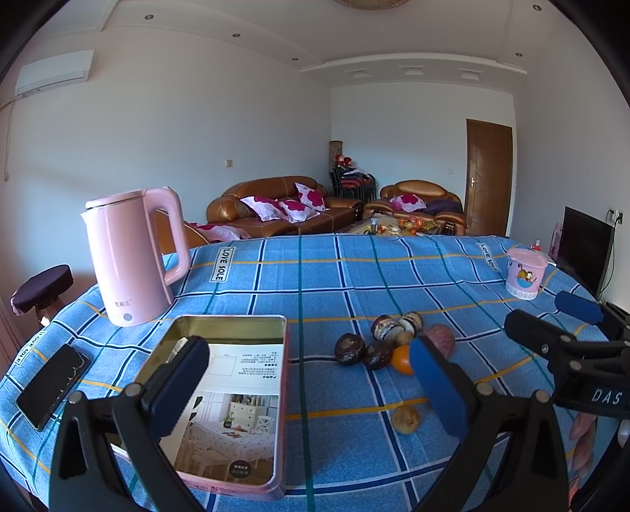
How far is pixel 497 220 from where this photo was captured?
3.225 metres

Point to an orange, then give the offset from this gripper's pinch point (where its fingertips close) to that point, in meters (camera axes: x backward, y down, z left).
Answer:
(403, 359), offset (-0.106, 0.064, -0.104)

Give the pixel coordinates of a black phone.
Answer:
(51, 386)

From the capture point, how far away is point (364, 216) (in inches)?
132.35

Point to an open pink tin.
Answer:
[236,329]

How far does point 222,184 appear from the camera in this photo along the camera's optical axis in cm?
258.5

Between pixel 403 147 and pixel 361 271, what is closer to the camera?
pixel 361 271

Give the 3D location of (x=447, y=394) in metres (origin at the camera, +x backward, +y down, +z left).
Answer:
(-0.069, 0.046, -0.052)

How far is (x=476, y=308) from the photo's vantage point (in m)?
0.341

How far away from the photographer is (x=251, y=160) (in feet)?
9.377

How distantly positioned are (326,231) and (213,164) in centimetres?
153.2

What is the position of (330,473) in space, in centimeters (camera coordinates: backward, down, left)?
(-14.3, 16.5, -1.8)

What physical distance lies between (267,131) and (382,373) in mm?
3448

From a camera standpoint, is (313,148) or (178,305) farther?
(313,148)

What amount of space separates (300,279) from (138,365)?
30.7 cm

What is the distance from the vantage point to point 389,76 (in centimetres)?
306.2

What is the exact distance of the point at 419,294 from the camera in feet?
1.305

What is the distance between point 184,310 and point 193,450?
25.9 cm

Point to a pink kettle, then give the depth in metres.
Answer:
[126, 252], 0.298 metres

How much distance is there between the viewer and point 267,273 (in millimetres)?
452

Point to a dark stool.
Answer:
[41, 292]

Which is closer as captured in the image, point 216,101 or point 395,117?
point 216,101
